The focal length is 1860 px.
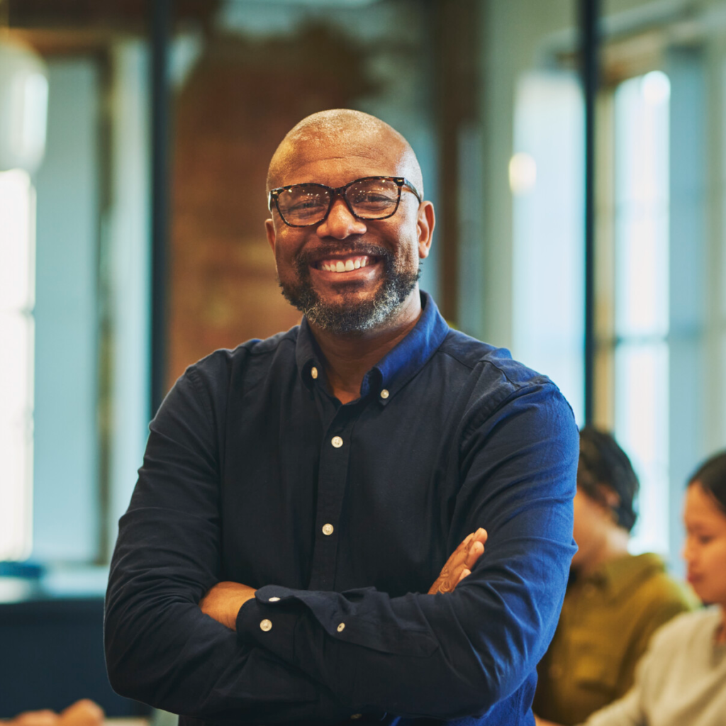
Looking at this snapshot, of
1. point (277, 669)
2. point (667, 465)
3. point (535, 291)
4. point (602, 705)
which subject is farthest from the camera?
point (535, 291)

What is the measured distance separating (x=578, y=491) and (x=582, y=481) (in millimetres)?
30

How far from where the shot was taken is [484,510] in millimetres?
2385

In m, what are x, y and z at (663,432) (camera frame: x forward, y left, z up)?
(7.50, -1.21, -0.28)

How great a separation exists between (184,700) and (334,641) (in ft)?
0.78

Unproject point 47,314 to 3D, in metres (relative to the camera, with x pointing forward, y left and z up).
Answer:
(8.28, 1.41, 0.22)

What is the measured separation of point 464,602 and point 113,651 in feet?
1.67

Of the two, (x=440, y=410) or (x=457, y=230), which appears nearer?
(x=440, y=410)

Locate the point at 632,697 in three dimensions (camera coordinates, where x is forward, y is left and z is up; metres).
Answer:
(4.09, -0.59, -0.74)

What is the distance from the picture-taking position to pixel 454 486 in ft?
8.18

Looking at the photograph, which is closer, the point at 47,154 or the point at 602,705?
the point at 602,705

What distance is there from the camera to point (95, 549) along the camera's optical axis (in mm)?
8273

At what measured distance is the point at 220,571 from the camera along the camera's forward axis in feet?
8.74

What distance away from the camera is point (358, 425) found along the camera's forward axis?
262cm

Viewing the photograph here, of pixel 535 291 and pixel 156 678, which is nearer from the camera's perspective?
pixel 156 678

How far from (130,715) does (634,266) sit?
278cm

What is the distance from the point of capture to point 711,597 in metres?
3.71

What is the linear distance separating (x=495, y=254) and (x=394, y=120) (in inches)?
32.6

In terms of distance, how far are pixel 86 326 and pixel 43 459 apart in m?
0.62

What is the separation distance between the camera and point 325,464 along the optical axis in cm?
257

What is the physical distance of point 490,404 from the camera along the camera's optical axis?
8.18 feet

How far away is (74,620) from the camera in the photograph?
7.13 metres

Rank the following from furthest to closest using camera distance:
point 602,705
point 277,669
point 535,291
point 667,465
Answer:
point 535,291 > point 667,465 > point 602,705 > point 277,669
